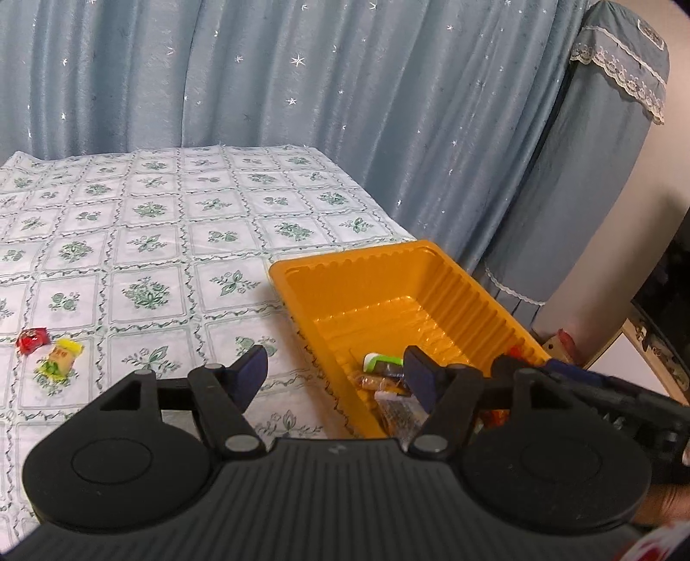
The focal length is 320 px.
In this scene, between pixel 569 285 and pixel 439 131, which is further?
pixel 569 285

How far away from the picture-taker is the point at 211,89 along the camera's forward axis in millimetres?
594

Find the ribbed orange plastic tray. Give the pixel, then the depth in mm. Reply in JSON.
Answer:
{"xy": [367, 268], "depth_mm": 338}

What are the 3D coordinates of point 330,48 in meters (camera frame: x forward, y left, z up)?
(0.604, 0.013, 0.510)

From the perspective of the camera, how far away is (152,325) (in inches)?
10.60

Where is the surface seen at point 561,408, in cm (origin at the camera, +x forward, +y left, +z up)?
(6.8, -6.4, -3.8)

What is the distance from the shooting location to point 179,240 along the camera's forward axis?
0.37 m

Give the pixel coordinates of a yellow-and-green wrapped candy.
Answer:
[58,360]

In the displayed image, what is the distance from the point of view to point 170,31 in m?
0.43

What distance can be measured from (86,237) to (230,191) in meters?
0.24

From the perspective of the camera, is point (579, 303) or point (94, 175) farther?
point (579, 303)

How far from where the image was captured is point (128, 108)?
51.4 cm

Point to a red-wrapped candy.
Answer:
(31, 340)

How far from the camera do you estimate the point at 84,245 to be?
31.4 centimetres

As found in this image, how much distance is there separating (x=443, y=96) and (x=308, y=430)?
37.72 inches

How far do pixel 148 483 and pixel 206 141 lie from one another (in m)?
0.76

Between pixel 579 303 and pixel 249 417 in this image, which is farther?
pixel 579 303

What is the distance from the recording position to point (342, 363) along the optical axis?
294 mm

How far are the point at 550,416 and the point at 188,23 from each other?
29.20 inches

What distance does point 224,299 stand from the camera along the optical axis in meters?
0.32
